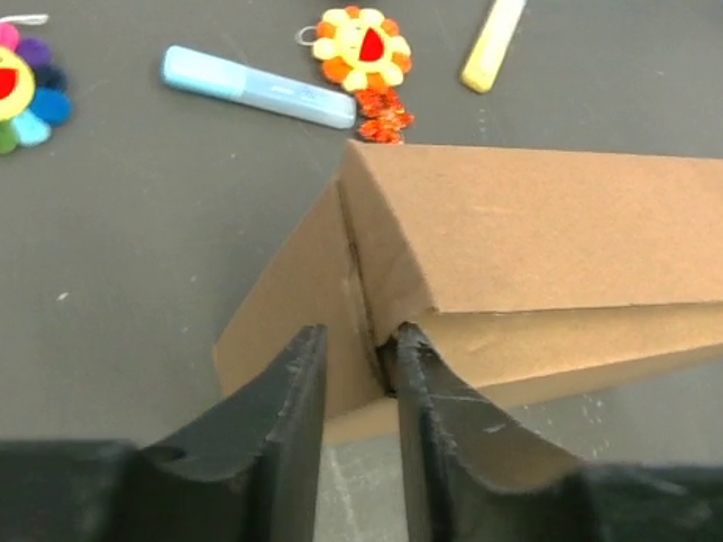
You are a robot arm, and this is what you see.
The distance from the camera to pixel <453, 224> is 5.9 inches.
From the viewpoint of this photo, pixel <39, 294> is 11.5 inches away.
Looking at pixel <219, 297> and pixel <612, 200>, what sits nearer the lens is pixel <612, 200>.
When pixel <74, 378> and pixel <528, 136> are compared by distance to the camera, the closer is pixel <74, 378>.
